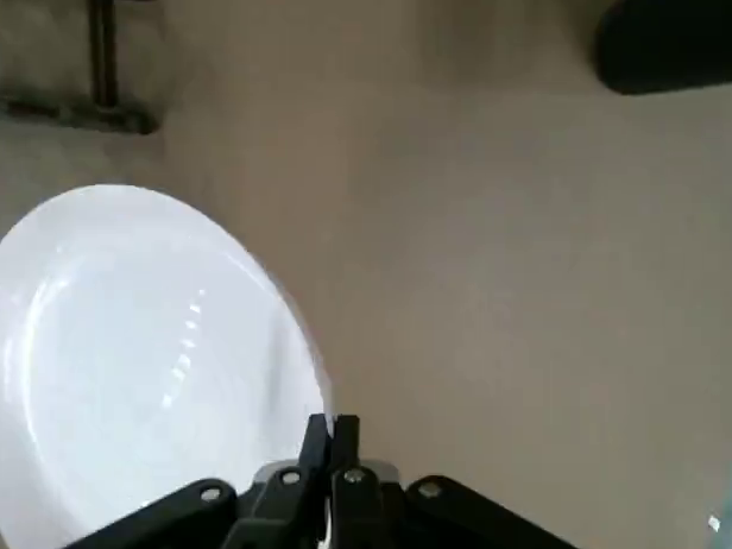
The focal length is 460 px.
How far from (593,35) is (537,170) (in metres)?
0.14

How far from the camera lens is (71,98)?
387 millimetres

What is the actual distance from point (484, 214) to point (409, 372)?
0.19 m

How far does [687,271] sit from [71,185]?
2.153ft

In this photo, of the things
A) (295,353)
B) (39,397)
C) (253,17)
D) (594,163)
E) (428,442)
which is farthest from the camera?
(428,442)

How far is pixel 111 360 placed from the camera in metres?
0.19

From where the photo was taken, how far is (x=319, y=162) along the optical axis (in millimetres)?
436

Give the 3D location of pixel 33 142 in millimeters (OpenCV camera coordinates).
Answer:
(-287, -115, 393)

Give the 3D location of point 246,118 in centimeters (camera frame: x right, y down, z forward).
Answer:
(-10.8, -14.2, 41.5)

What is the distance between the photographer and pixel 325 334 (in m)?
0.49

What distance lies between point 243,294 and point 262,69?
30.8 centimetres

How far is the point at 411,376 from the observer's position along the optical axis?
516mm

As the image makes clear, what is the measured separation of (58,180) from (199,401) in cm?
33.1

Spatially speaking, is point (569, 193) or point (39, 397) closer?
point (39, 397)

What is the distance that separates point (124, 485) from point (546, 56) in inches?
18.81

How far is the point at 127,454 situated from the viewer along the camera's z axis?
0.629 feet

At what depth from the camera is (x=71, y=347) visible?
0.19 metres

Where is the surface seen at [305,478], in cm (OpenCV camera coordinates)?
(-1.4, 4.8, 10.8)

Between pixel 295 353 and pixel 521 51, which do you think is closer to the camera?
pixel 295 353

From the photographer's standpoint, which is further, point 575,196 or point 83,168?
point 575,196

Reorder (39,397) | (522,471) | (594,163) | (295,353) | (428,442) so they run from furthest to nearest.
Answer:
(522,471) > (428,442) > (594,163) > (39,397) > (295,353)

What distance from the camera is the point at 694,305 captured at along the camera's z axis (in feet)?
1.81

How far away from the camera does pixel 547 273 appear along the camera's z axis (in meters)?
0.51
